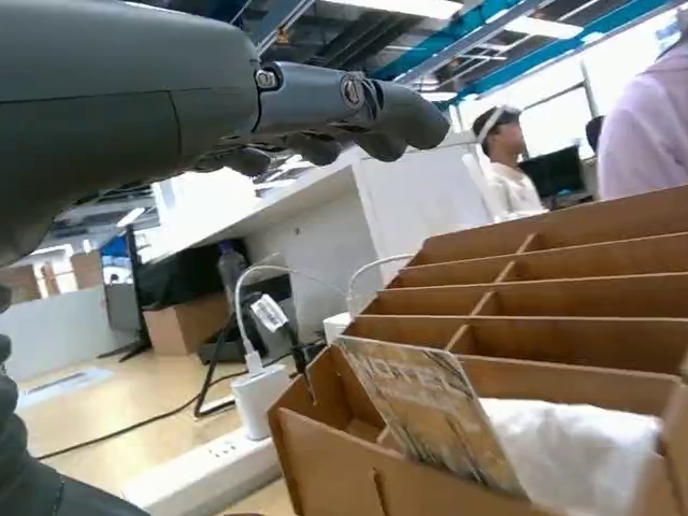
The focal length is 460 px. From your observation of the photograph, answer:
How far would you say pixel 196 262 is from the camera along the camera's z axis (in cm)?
103.5

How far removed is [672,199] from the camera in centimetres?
21.2

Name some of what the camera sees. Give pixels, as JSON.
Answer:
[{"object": "patterned card", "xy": [432, 413]}, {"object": "box", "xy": [593, 280]}]

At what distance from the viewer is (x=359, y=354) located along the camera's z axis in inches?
5.89

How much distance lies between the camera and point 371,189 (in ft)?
1.584

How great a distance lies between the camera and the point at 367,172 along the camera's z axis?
1.585ft
